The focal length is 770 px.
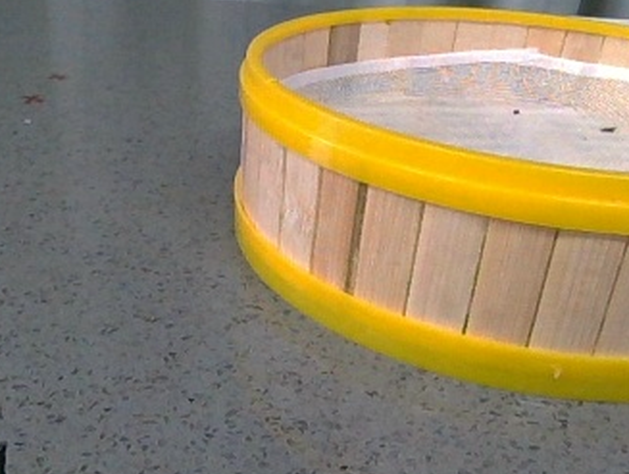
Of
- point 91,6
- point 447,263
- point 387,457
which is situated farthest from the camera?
point 91,6

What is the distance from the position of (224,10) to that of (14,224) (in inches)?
18.13

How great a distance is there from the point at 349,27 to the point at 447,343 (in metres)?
0.20

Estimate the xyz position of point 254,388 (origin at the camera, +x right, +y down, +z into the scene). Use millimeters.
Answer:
(-17, 43, 216)

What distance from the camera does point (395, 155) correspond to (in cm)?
21.2

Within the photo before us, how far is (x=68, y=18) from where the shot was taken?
644 millimetres

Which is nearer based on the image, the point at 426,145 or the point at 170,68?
the point at 426,145

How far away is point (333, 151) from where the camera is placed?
22.3 cm

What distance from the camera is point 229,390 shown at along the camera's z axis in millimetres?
215

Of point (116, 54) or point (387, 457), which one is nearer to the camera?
point (387, 457)

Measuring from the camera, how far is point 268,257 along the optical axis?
26.2 centimetres

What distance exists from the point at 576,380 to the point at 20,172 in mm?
251

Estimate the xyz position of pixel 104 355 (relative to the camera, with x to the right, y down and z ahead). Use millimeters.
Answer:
(-63, 35, 224)

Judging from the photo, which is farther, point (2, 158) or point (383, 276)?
point (2, 158)

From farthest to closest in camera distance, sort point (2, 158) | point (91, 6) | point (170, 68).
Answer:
1. point (91, 6)
2. point (170, 68)
3. point (2, 158)

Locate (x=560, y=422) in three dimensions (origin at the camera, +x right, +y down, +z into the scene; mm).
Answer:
(68, 52, 215)

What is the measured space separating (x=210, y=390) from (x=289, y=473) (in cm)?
3.9

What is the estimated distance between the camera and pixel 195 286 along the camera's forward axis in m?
0.26

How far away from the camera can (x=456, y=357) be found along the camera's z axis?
225mm

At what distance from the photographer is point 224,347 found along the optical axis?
0.765ft

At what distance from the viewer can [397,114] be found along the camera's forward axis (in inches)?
14.29

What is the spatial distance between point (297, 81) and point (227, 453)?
0.20 m

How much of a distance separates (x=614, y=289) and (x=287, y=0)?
24.10 inches
